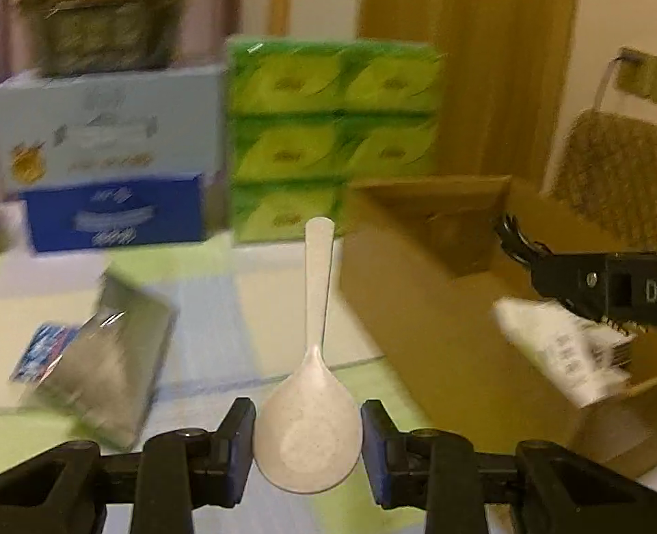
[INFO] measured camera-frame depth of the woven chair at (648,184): 29.8 inches
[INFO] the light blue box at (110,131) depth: 20.5 inches
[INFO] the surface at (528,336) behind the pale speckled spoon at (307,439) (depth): 8.6 inches
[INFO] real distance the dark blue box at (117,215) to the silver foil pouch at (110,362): 10.5 inches
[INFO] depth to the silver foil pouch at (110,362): 14.0 inches
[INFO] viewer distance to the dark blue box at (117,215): 22.4 inches
